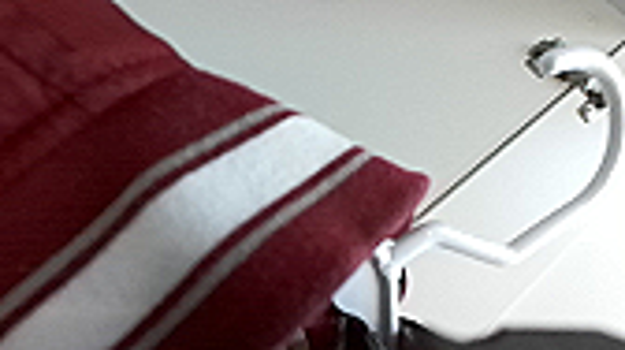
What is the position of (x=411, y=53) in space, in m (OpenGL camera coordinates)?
(0.106, 0.134, -0.342)

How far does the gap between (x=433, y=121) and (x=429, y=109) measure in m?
0.012

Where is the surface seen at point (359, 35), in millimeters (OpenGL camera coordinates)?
(52, 153, -342)

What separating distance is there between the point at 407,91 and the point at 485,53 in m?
0.100

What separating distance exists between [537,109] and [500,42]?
0.269 feet

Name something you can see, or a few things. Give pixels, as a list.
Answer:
- small metal fitting (545, 50)
- white hanger (507, 255)

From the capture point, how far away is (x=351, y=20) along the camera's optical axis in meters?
0.346

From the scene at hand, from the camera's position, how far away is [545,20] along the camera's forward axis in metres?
0.365

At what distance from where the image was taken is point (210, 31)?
32.6cm

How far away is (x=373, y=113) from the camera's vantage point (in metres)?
0.320

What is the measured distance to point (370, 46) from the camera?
13.35 inches

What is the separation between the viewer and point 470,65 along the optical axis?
34.3cm

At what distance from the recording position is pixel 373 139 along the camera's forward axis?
31.2cm

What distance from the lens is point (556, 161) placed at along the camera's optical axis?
1.040 ft

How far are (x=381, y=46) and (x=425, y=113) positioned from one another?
0.084 metres
